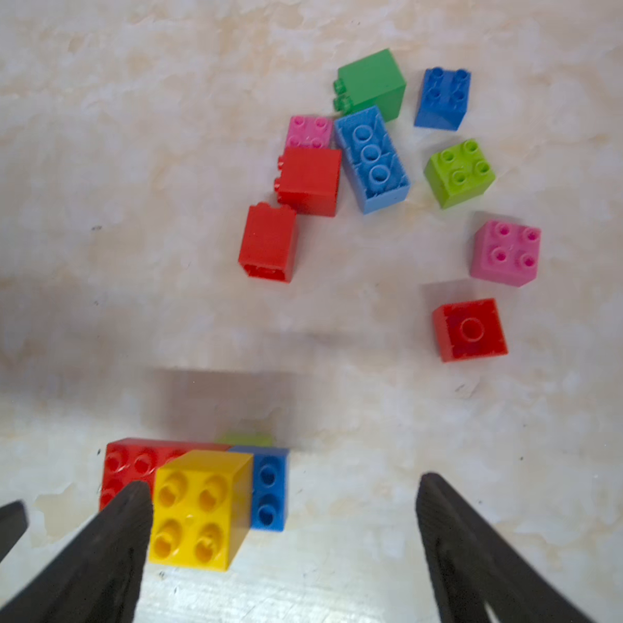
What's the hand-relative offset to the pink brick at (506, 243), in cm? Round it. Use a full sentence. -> The fingertips need to go 14 centimetres right, 2 centimetres up and 15 centimetres forward.
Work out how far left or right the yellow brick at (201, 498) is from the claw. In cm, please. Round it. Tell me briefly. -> Close to 3 centimetres left.
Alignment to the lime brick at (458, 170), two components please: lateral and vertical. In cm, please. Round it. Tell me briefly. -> You'd go 12 centimetres right and 6 centimetres up.
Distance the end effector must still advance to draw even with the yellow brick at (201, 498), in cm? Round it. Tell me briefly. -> Roughly 3 centimetres.
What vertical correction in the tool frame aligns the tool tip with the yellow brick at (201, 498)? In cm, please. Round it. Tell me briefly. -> It's 4 centimetres down.
